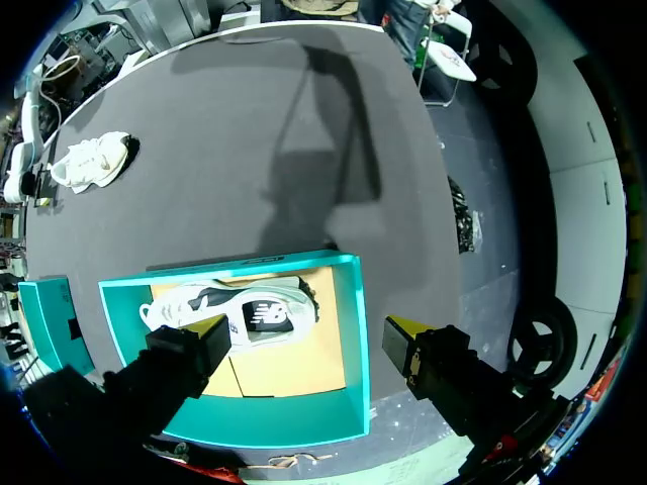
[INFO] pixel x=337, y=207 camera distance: 36.4 cm
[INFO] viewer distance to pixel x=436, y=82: 124.8 cm
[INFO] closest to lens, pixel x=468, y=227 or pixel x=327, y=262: pixel x=327, y=262
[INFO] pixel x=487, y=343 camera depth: 130.1 cm
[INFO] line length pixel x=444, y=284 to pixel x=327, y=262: 31.7 cm
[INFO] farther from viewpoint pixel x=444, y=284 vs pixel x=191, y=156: pixel x=444, y=284
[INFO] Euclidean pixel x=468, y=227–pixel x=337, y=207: 102.2 cm
